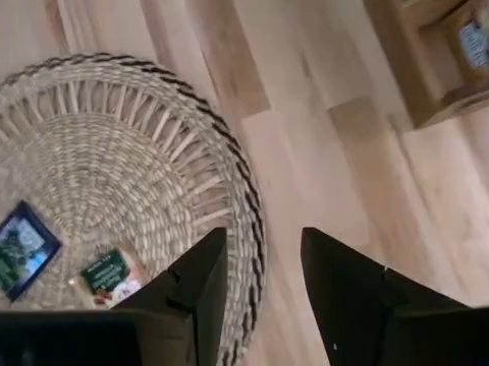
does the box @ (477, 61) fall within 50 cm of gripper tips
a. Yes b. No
a
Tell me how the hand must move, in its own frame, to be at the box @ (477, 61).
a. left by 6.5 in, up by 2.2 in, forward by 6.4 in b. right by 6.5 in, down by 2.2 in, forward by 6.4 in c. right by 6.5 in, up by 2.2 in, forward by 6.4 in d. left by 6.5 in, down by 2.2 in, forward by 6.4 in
c
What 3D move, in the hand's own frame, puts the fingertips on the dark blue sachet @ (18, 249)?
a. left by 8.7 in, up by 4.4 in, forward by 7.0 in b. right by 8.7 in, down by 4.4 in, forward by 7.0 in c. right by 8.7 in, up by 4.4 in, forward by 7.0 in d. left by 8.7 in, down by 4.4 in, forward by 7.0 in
d
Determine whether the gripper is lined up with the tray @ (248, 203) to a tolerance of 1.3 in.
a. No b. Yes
a
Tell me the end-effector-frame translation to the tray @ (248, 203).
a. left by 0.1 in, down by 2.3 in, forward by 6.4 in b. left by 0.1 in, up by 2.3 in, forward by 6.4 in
a
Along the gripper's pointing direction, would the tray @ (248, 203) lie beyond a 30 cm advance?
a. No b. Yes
a
